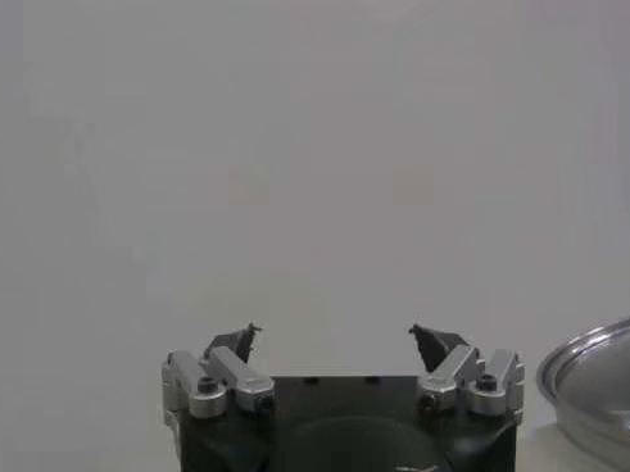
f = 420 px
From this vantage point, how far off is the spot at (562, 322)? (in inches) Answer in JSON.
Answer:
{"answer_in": 21.4}
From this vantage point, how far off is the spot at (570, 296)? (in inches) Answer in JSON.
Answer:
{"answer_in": 21.7}
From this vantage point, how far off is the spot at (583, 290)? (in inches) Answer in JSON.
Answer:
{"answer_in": 21.8}
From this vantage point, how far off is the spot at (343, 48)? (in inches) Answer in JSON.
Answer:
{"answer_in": 21.1}
